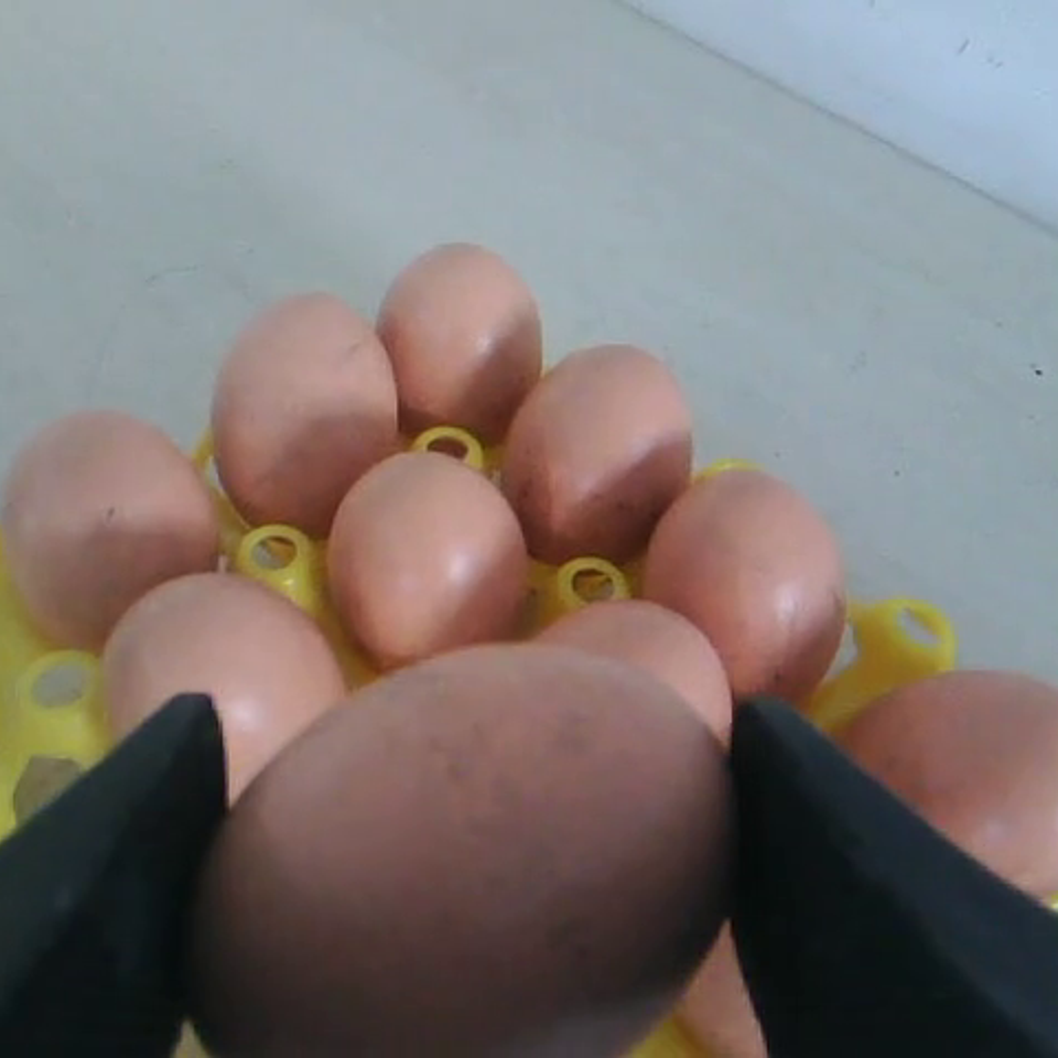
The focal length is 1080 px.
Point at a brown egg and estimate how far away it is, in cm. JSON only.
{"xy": [479, 865], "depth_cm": 8.6}
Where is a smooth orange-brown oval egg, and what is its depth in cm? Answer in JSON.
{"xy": [459, 318], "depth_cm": 24.6}
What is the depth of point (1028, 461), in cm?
31.6
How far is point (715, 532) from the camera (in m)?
0.210
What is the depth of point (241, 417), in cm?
23.3
